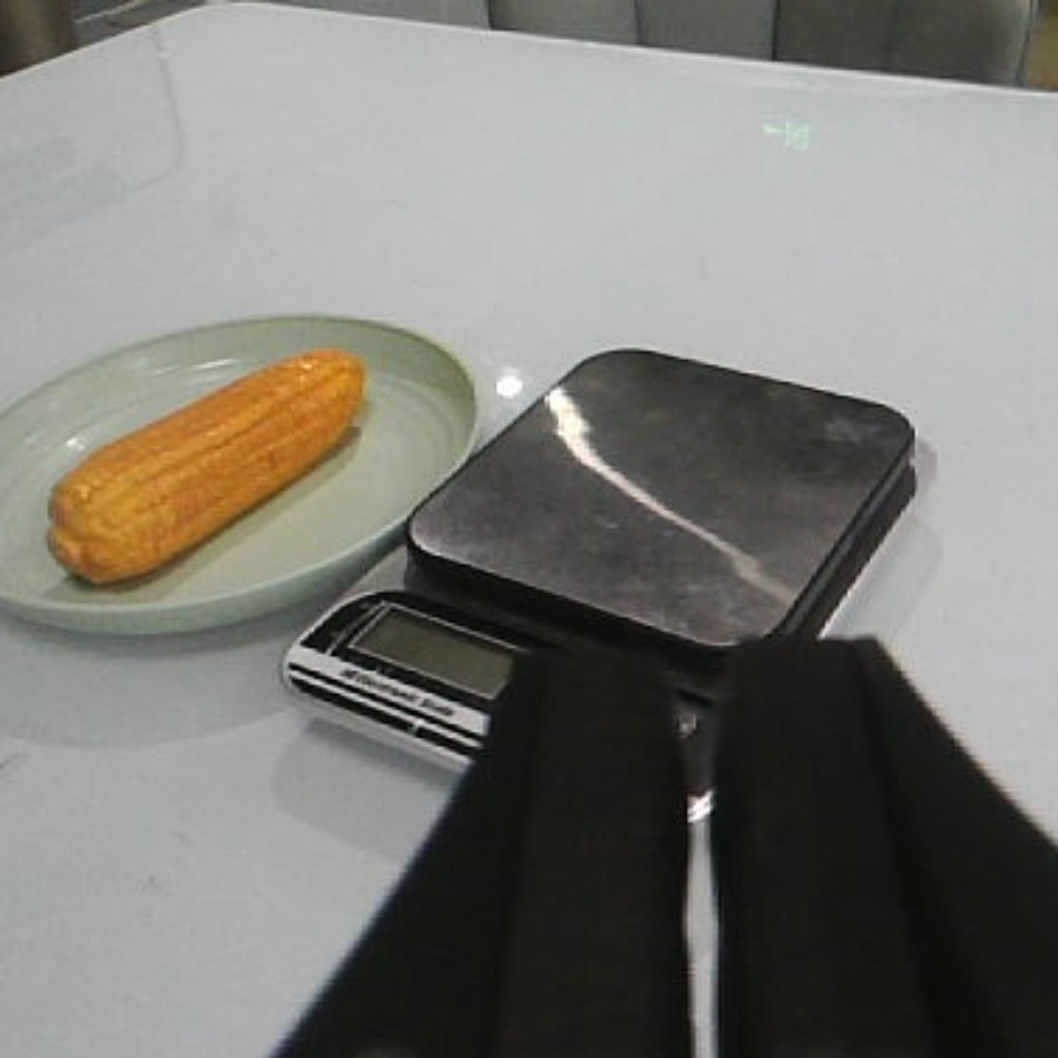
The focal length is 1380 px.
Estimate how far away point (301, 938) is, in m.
0.364
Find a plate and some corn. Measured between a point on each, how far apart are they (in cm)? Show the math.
Plate: at (301, 543), depth ≈ 49.8 cm
Corn: at (152, 492), depth ≈ 47.6 cm
Difference in the image plane ≈ 4.9 cm
Depth difference = 49.8 − 47.6 = 2.2 cm
Total distance = √(difference in the image plane² + depth difference²) = √(4.9² + 2.2²) = 5.4 cm
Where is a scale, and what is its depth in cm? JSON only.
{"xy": [683, 512], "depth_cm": 44.9}
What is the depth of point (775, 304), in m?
0.657
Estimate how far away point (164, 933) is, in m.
0.367
